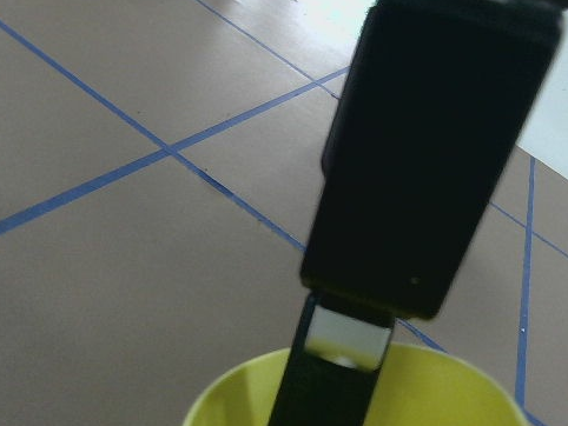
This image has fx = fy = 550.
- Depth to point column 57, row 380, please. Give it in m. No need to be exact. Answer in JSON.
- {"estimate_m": 0.31}
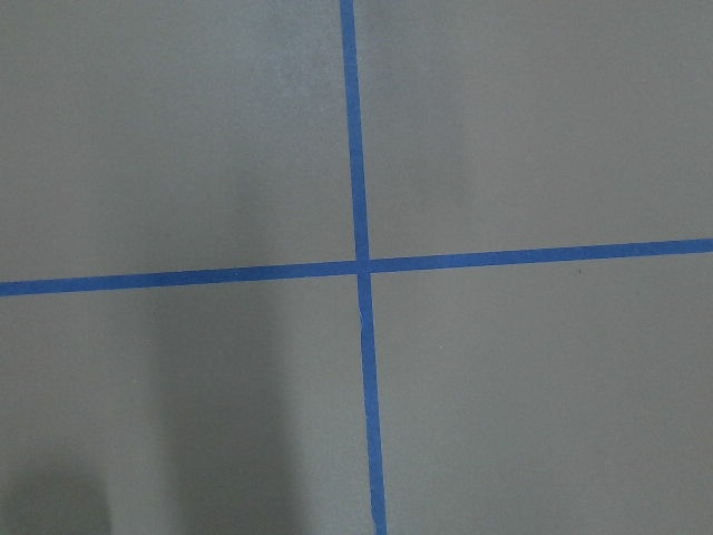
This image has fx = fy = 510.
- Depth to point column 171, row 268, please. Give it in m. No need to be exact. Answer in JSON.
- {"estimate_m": 0.38}
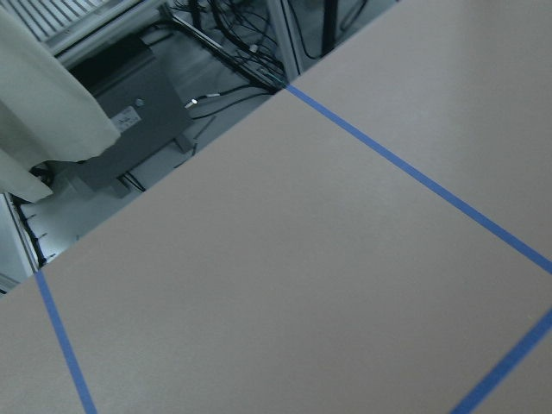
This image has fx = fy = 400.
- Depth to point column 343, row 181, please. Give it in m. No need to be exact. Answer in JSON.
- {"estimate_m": 0.45}
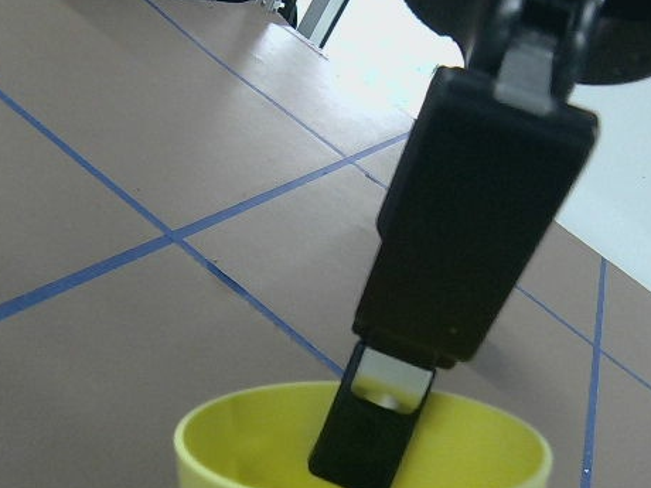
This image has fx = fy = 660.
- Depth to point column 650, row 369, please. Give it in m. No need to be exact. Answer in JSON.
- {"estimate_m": 0.87}
